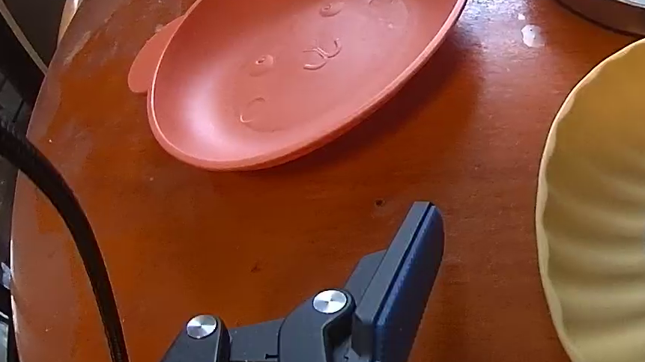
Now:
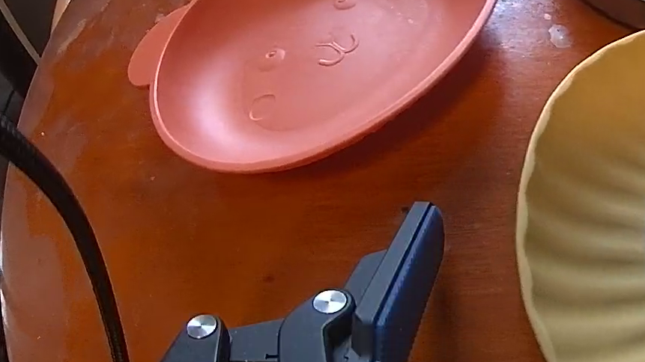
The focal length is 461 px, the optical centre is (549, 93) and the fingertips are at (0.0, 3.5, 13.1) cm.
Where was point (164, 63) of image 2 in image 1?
[160, 71]
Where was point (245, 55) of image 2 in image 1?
[237, 62]
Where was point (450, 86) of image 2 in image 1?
[423, 84]
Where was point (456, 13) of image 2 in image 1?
[431, 16]
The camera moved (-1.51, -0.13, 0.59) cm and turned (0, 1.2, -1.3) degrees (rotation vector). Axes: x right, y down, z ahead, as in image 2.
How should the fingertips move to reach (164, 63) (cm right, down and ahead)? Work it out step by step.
Same point in image 1: (160, 71)
Lens distortion: too large to triangulate
Estimated depth ≈ 13.6 cm
Right of the camera ≈ -15.4 cm
Down from the camera ≈ -1.2 cm
From the fingertips = (right, down, depth) − fingertips = (-15.4, -1.2, 13.6) − (0.0, 3.5, 13.1) = (-15.4, -4.7, 0.5) cm
Between the fingers? no
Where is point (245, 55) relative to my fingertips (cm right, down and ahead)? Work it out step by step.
Same point in image 1: (237, 62)
Lens distortion: too large to triangulate
Estimated depth ≈ 16.8 cm
Right of the camera ≈ -13.2 cm
Down from the camera ≈ -1.6 cm
From the fingertips = (right, down, depth) − fingertips = (-13.2, -1.6, 16.8) − (0.0, 3.5, 13.1) = (-13.2, -5.1, 3.7) cm
Between the fingers? no
